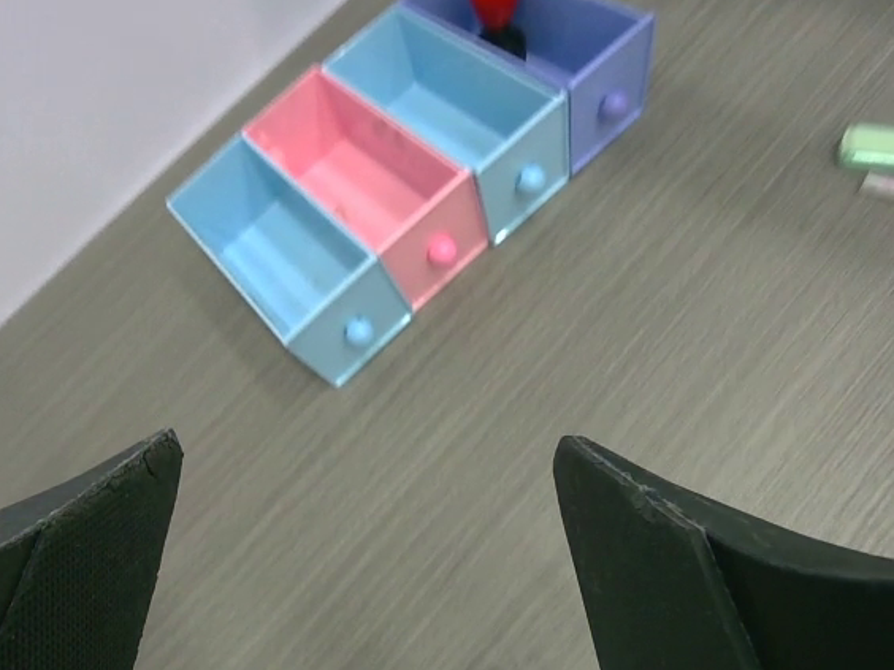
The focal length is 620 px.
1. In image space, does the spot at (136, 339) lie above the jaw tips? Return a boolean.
True.
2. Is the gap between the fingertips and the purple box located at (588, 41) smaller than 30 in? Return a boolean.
True
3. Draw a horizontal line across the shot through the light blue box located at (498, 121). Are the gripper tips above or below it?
Below.
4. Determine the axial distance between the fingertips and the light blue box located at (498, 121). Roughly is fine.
34 cm.
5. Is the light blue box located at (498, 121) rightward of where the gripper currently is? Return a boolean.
True
